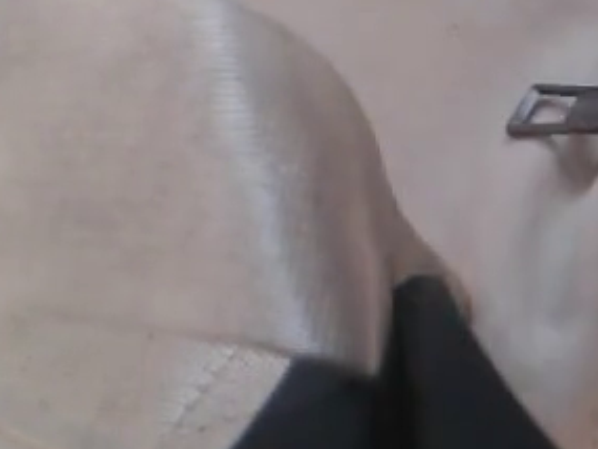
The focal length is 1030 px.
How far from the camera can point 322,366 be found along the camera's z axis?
0.096 m

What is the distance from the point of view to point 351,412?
9.0 cm

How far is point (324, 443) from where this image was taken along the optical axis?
0.084 m

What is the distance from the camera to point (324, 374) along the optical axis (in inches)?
3.74

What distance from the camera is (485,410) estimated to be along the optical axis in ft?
0.291

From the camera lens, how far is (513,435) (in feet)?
0.280
